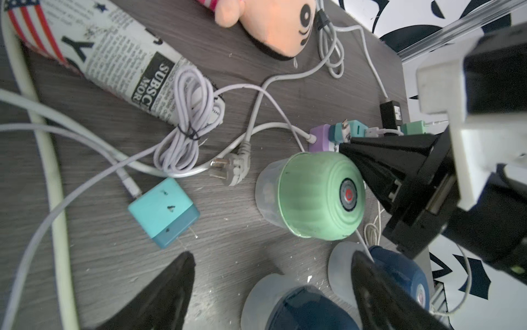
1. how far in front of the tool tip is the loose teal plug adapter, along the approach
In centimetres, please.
6.0
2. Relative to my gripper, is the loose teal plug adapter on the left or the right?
left
